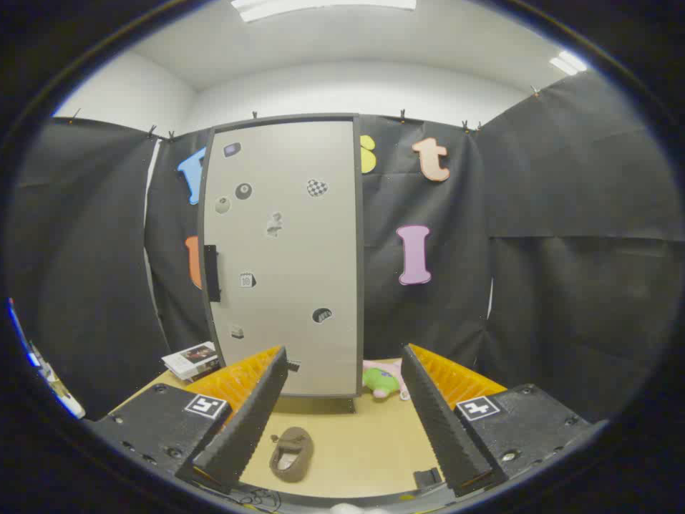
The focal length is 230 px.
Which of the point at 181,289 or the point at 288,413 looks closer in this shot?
the point at 288,413

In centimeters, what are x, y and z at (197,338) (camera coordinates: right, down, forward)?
(-81.6, 52.3, 103.2)

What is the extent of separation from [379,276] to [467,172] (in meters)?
0.747

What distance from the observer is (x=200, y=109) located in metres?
1.092

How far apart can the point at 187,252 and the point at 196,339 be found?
0.566 meters

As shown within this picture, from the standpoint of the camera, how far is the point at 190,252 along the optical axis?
103.7 cm

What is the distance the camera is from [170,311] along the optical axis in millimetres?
1013

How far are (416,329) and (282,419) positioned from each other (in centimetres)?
81.5

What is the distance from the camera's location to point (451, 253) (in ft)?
3.421

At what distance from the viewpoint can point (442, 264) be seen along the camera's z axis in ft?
3.482

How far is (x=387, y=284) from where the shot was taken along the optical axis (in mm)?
1064

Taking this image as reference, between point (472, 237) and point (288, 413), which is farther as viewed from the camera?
point (472, 237)

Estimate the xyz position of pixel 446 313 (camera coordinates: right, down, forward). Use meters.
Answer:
(0.527, 0.326, 1.056)

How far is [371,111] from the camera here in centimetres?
106.2

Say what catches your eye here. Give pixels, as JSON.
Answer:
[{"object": "light wooden desk", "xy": [371, 442]}, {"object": "small brown slipper-like shoe", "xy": [291, 452]}, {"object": "black handle", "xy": [212, 272]}]

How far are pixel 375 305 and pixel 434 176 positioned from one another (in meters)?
0.768

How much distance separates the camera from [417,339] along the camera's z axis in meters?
1.094
